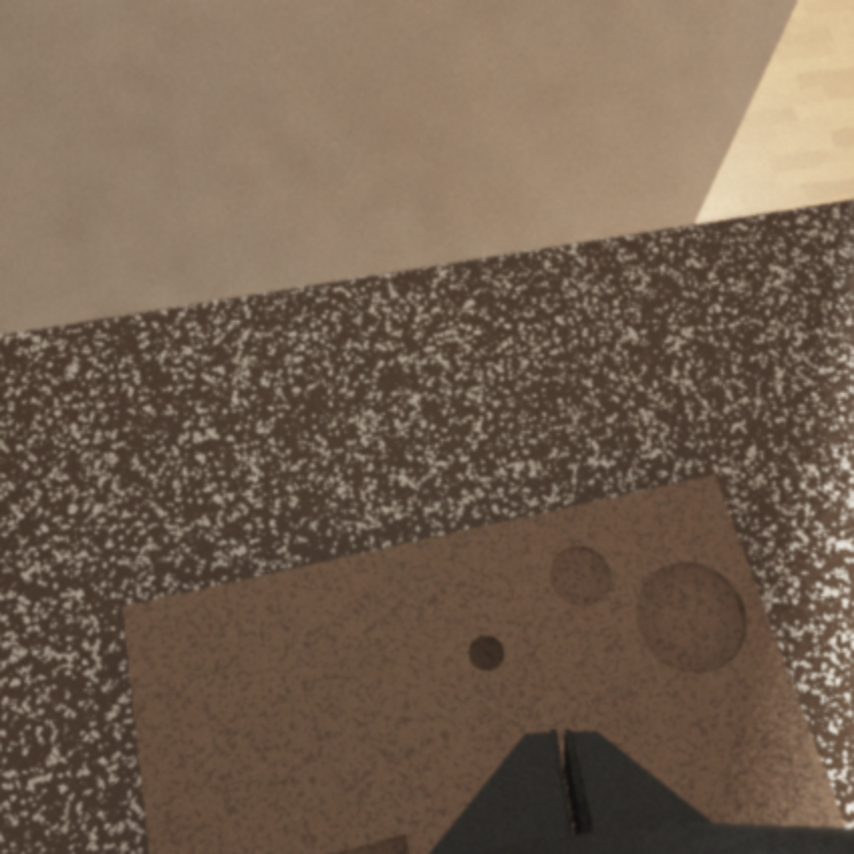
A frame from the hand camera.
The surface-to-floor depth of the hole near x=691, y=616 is 0.4 centimeters.
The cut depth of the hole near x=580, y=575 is 0.3 centimeters.
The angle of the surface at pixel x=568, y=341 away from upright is 90°.
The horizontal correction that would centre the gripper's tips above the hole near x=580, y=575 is 6.2 centimeters.
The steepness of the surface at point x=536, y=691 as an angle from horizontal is 0°.
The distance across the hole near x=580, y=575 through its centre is 1.8 centimeters.
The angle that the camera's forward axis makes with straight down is 25°.
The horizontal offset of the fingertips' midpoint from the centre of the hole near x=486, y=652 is 3.3 centimeters.
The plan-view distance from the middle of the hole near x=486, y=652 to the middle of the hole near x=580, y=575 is 3.6 centimeters.
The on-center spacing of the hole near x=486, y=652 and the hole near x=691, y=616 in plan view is 6.1 centimeters.
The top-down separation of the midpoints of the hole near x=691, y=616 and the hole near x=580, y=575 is 3.4 centimeters.
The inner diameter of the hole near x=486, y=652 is 1.0 centimeters.
